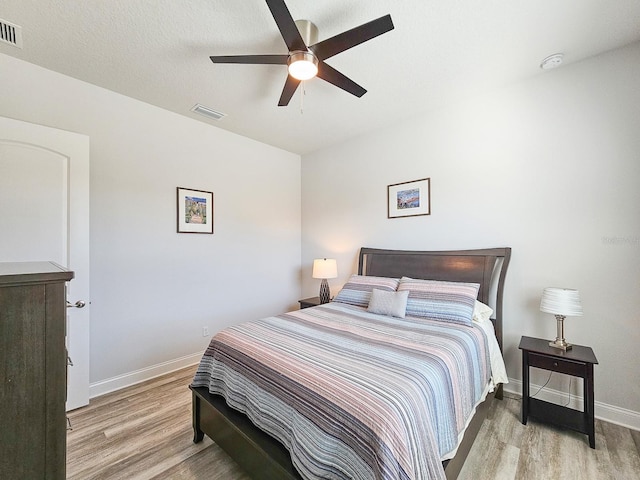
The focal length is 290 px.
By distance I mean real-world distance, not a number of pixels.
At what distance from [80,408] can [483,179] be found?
4147 mm

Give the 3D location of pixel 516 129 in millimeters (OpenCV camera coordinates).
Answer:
(1803, -1014, 2625)

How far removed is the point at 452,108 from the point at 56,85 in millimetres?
3687

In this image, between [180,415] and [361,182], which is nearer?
[180,415]

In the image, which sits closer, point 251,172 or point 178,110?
point 178,110

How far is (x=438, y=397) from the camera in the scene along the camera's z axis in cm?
138

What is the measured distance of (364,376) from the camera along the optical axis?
4.48ft

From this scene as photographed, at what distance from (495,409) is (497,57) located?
2.85 metres

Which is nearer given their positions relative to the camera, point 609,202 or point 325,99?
point 609,202

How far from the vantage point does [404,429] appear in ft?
3.64

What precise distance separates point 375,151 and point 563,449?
319cm

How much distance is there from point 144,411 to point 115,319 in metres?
0.91

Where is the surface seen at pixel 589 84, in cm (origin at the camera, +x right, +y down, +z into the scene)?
(216, -125, 229)

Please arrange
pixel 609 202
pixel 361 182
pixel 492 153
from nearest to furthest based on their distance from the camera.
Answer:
1. pixel 609 202
2. pixel 492 153
3. pixel 361 182

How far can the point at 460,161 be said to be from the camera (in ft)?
9.73

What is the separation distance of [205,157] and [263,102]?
101 centimetres

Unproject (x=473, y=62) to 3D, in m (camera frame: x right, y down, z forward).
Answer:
(1.24, -1.43, 2.31)

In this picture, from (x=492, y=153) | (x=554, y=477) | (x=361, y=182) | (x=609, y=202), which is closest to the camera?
(x=554, y=477)

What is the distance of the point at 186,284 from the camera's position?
10.6ft

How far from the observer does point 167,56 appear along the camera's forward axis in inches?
88.4

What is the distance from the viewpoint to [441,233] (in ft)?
10.1

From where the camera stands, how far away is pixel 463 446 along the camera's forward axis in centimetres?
164

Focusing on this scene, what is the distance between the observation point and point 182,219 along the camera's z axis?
3193 millimetres
